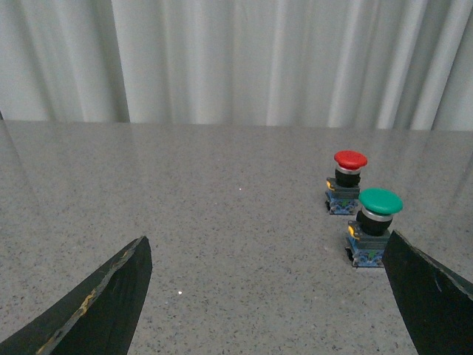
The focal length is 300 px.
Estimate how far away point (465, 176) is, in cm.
47.0
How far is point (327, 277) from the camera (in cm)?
28.4
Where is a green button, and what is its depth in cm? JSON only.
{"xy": [381, 201], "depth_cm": 26.5}
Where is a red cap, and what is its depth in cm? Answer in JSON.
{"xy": [349, 159], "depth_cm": 34.5}
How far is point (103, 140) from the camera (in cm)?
60.3
